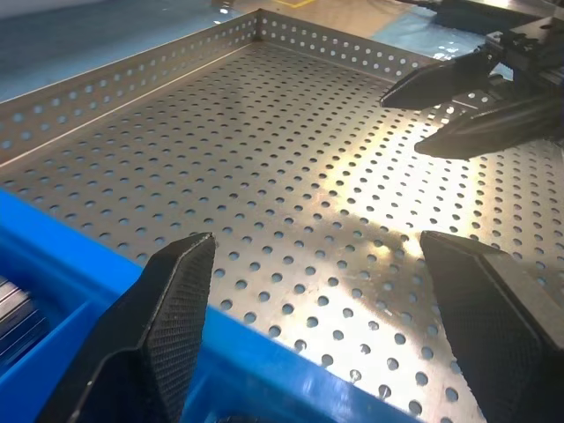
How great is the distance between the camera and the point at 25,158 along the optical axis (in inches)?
10.13

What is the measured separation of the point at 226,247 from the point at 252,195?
2.06 inches

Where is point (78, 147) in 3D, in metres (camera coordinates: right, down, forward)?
(-0.161, -0.053, 0.273)

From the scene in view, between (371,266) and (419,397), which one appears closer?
(419,397)

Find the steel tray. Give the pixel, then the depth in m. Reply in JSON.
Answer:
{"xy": [291, 167], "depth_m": 0.281}

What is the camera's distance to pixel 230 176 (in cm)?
26.6

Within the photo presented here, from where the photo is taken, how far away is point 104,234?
0.213m

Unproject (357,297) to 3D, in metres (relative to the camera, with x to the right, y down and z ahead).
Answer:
(0.044, 0.049, 0.200)

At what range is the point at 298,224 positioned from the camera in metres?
0.236

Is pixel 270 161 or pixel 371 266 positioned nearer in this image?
pixel 371 266

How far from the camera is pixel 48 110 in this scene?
0.869ft

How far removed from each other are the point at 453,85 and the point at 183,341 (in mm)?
234

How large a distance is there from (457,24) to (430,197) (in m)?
0.570

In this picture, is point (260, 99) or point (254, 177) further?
point (260, 99)

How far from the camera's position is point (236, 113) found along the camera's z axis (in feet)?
1.102

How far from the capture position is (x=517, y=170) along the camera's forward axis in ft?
1.052

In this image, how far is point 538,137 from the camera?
182 millimetres

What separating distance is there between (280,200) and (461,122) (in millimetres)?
126
